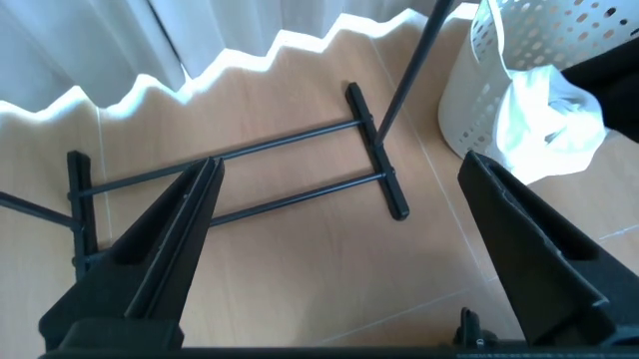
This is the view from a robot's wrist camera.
Q: What's the z-distance of the surface at <358, 218> from the camera in m?
A: 0.835
Q: Distance between the surface at <506, 126> and the surface at <583, 166> please
In m, please.
A: 0.144
Q: Where along the depth axis is the surface at <79, 70>, counting from the camera in m?
A: 0.770
Q: What's the depth of the surface at <156, 218> in this frame in m?
A: 0.161
Q: Find the real distance, not the image one, between the surface at <407, 209> and the surface at <345, 158>. In m, please.
A: 0.212
Q: I'd like the distance from the camera to the surface at <506, 126>. In m, please.
A: 0.587
Q: is the camera less than 1 meter away from the surface at <407, 209>
A: Yes
